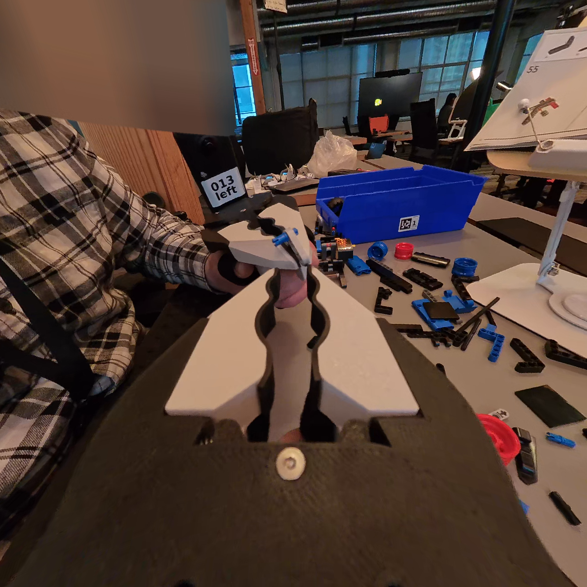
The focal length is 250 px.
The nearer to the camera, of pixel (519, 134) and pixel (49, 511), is pixel (49, 511).
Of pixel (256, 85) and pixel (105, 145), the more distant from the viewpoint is pixel (256, 85).
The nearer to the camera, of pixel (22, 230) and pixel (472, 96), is pixel (22, 230).
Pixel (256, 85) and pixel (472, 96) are 126.8 in apart.
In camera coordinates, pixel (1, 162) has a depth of 8.3 in.
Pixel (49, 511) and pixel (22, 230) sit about 8.7 in from each other.
